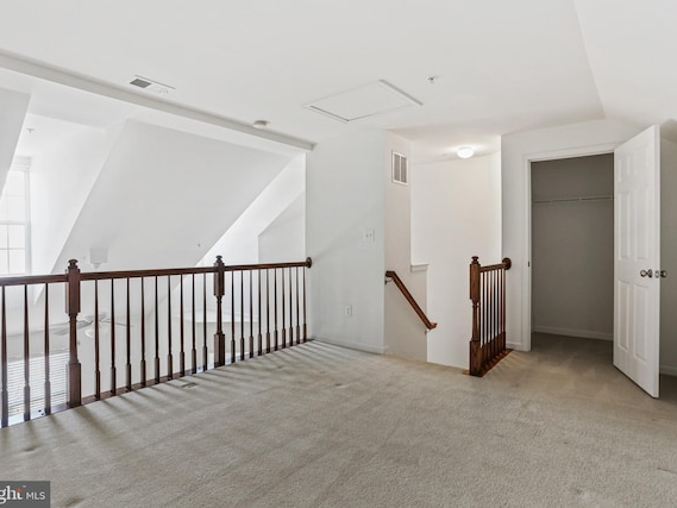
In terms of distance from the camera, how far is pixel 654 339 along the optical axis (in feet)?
9.68

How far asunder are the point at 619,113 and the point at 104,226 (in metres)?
5.42

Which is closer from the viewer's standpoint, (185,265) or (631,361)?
(631,361)

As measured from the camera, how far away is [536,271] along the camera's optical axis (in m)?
5.40

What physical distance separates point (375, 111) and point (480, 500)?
304cm

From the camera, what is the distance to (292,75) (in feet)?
9.62

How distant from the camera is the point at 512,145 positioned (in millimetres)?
4406

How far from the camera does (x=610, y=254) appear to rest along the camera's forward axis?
4.82 metres

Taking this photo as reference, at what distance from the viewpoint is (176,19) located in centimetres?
219

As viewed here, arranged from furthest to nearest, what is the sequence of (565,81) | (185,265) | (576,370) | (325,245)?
(185,265) → (325,245) → (576,370) → (565,81)

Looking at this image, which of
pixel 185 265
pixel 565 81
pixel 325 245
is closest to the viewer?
pixel 565 81

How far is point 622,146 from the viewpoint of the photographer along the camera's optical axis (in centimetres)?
353

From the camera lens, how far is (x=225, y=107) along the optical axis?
11.9 feet

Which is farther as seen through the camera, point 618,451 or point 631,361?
point 631,361

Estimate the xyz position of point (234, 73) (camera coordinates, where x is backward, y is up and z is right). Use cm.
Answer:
(-290, 127, -73)

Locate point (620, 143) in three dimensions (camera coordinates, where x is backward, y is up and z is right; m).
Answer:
(-3.77, 1.04, 2.65)

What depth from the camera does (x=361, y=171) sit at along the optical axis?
449cm

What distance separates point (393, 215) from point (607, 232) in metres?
2.68

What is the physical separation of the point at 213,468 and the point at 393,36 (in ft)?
8.39

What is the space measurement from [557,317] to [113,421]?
500 centimetres

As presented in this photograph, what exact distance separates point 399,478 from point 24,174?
19.8ft

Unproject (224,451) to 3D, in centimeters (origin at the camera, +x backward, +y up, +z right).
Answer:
(-231, -111, -64)

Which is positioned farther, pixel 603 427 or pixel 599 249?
pixel 599 249
